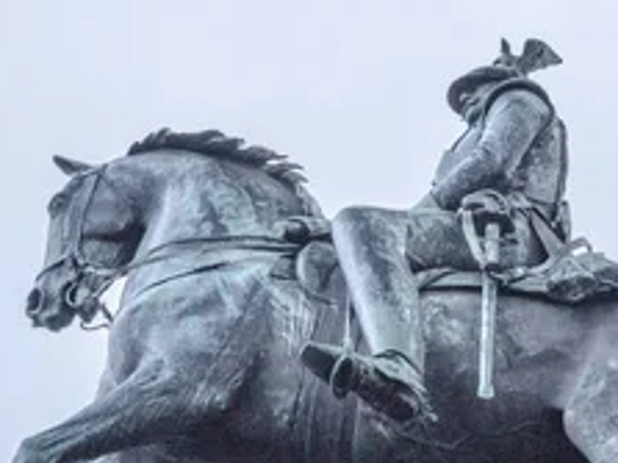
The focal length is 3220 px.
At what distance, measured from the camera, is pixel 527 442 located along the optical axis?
14579 mm

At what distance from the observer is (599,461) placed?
14.2 meters

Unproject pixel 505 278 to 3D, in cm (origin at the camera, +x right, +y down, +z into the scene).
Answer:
(92, 22, 1499)

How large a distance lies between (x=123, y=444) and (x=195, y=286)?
0.94 m

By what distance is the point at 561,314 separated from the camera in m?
14.8

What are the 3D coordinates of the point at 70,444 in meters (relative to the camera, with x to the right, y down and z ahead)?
(-1.08, 0.96, 14.56)

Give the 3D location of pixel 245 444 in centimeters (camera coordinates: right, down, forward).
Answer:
(-29, 98, 1475)

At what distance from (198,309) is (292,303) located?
17.5 inches

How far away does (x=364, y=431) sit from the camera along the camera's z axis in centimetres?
1451

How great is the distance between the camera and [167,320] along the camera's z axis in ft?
49.4

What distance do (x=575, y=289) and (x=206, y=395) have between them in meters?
1.77

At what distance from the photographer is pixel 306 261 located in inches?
604

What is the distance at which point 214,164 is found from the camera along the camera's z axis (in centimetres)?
1645

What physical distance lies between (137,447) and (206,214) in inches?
64.9

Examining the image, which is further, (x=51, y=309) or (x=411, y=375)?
(x=51, y=309)

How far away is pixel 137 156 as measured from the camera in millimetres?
16830

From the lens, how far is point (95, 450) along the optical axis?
14614 millimetres

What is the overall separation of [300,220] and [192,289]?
757 millimetres

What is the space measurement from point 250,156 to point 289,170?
211mm
